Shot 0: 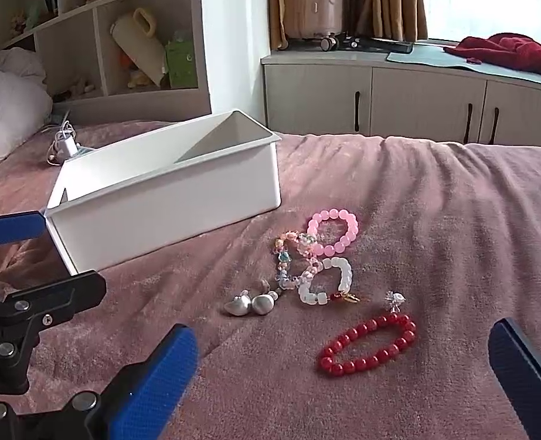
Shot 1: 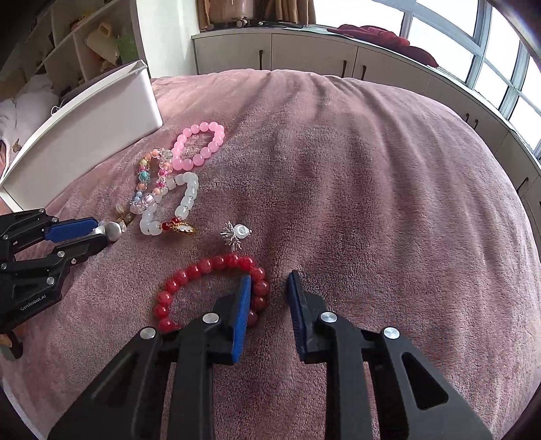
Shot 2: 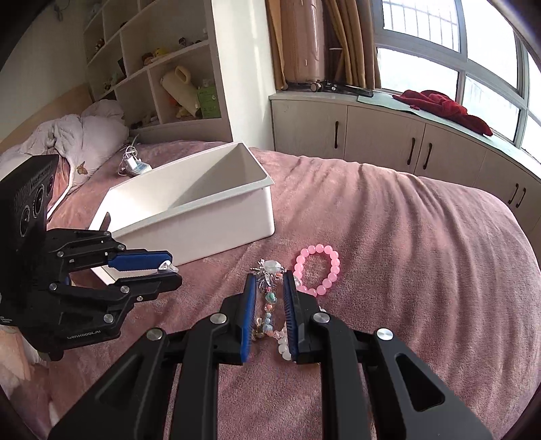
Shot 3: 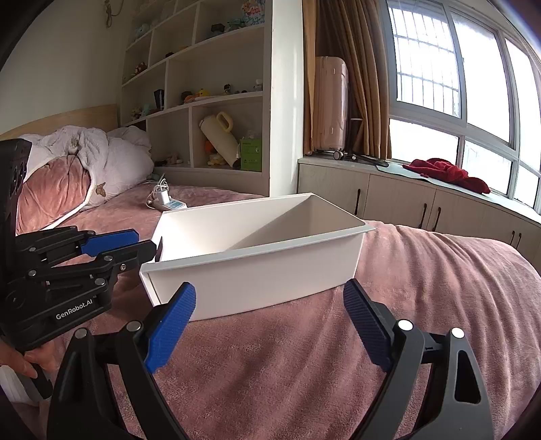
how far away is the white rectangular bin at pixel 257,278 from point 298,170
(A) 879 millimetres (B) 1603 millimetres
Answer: A
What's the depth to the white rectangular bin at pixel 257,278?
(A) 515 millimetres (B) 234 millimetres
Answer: B
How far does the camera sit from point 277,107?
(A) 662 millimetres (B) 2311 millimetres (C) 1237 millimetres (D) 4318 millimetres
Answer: A
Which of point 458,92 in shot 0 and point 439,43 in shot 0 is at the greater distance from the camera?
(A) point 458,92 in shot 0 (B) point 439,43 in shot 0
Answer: B
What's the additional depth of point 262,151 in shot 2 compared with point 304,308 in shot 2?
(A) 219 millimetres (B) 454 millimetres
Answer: B
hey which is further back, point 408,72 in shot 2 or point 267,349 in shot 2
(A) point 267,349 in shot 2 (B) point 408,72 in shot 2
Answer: B
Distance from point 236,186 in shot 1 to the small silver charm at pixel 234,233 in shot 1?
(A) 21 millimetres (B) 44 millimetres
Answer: B
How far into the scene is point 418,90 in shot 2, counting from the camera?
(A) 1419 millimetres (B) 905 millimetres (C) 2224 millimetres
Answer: B
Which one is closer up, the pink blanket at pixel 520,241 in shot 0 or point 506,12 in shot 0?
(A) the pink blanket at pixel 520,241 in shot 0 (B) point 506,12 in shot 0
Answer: A
